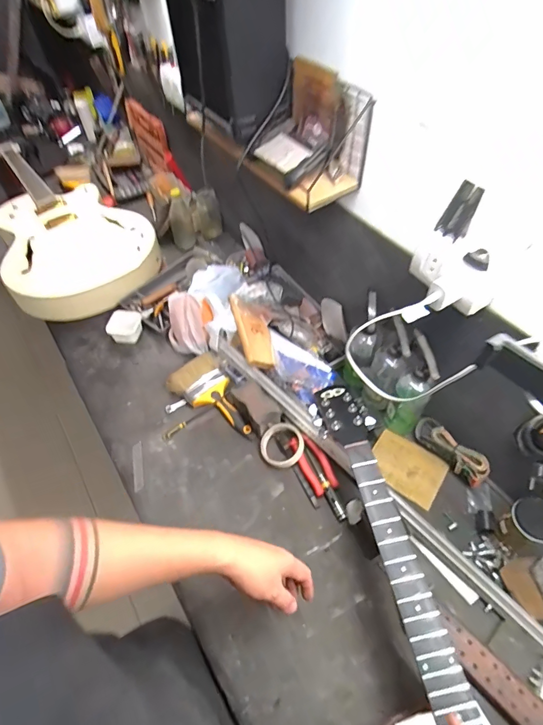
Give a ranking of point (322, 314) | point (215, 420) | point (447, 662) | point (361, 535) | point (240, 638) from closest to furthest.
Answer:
point (447, 662) → point (240, 638) → point (361, 535) → point (215, 420) → point (322, 314)

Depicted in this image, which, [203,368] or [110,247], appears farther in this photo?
[110,247]

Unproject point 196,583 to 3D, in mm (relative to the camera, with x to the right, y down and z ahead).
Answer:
(-125, 369, 669)

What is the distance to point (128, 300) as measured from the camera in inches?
41.86

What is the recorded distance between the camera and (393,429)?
855 millimetres

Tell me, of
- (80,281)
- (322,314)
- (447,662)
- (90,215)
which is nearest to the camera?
(447,662)

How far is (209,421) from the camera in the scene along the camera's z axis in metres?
0.875

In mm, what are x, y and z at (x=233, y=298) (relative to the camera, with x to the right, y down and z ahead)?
(-89, -150, 946)

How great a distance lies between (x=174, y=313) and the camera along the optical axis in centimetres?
97.6

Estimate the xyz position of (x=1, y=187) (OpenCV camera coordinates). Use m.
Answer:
(-1.212, -0.784, 1.797)

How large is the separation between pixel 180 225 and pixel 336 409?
32.46 inches

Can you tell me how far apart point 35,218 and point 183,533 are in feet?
3.775

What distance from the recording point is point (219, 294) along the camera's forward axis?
1.010 meters

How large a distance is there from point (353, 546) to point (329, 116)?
73.1 cm

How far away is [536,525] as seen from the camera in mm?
657

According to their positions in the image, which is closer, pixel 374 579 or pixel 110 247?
pixel 374 579

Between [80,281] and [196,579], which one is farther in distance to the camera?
[80,281]

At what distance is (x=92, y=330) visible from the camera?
3.529ft

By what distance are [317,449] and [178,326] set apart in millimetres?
449

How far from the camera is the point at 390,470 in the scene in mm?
787

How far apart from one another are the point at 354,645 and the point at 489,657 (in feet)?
0.653

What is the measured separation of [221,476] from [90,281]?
65.2 cm

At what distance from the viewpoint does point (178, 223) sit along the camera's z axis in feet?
4.125
